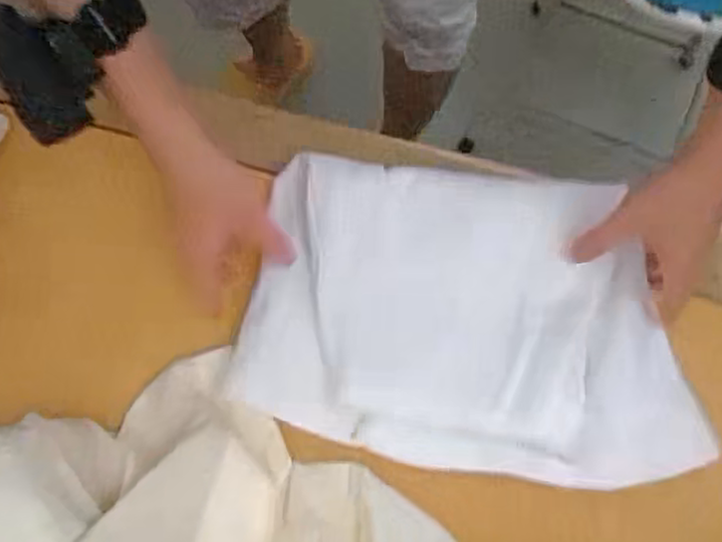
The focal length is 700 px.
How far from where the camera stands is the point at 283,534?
0.500 m

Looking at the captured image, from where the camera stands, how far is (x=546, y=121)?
3.621ft

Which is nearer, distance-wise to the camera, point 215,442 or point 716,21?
point 215,442

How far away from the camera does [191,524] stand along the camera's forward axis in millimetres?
479

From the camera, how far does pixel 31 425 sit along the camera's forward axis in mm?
477

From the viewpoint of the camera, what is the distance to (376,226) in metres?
0.540

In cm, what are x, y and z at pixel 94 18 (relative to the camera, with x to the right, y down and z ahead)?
(-14.1, -13.4, 37.4)

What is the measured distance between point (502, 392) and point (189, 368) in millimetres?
235

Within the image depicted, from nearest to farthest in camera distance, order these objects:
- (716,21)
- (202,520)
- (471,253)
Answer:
(202,520), (471,253), (716,21)

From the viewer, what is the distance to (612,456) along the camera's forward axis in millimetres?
493

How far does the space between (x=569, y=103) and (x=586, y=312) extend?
0.669m

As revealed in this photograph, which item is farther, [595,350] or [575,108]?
[575,108]

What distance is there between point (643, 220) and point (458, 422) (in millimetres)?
184

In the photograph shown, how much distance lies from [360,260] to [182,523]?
22.2cm

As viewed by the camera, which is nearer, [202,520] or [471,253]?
[202,520]

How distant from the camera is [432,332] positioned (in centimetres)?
50.7

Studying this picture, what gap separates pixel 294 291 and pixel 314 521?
0.167m

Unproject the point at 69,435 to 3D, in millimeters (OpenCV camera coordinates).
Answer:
(-200, 113, 484)

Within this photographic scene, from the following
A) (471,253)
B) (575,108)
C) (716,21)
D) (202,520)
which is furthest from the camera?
(575,108)

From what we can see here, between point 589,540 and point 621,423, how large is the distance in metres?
0.099

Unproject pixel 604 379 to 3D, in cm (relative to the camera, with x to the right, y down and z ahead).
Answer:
(17.9, 7.9, 51.1)

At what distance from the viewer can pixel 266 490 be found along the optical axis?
1.632 feet

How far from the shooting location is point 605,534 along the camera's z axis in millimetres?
533
